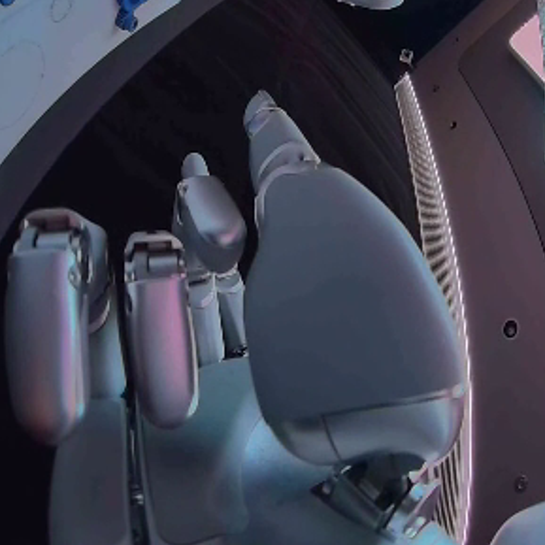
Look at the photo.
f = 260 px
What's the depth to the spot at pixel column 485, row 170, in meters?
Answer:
1.222
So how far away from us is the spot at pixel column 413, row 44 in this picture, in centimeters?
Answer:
196.1
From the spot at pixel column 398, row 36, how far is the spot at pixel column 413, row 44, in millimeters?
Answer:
189
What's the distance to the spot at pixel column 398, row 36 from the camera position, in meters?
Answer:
1.947
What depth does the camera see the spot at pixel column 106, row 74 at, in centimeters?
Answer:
24.3
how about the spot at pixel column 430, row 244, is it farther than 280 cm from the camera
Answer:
Nope
